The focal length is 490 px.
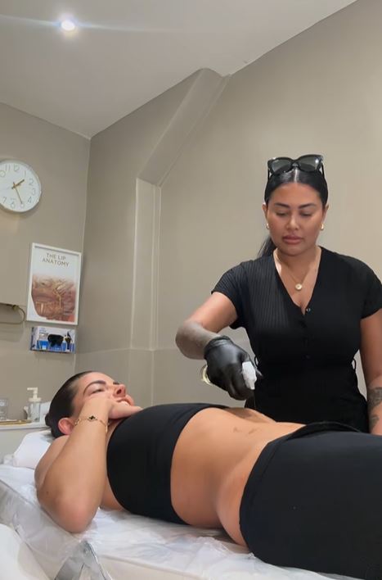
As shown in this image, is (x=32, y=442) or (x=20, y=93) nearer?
(x=32, y=442)

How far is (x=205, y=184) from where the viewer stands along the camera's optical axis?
2.19m

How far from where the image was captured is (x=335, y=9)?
181 centimetres

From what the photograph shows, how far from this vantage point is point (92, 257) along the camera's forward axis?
101 inches

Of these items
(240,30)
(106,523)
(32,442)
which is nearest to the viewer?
(106,523)

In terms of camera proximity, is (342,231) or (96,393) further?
(342,231)

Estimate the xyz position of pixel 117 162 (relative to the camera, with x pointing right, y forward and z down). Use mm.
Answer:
(-383, 2537, -661)

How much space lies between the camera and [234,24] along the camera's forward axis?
74.6 inches

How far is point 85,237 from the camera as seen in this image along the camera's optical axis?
267 centimetres

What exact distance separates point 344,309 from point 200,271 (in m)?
1.03

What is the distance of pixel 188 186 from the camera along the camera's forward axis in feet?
7.48

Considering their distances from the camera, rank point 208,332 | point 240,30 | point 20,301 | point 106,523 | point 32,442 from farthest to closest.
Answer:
point 20,301 → point 240,30 → point 32,442 → point 208,332 → point 106,523

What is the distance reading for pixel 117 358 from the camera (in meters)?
2.26

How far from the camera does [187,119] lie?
7.51ft

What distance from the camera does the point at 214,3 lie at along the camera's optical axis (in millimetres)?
1798

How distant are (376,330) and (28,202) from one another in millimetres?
1859

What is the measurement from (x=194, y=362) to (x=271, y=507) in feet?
4.40

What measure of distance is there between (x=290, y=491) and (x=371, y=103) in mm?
1401

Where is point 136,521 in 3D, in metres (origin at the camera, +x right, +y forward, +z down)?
(-0.11, 0.98, 0.46)

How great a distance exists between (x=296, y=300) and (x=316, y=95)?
3.28 feet

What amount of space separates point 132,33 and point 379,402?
167cm

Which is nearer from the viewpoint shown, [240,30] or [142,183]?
[240,30]

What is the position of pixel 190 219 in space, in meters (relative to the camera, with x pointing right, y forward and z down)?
(0.00, 2.24, -0.32)
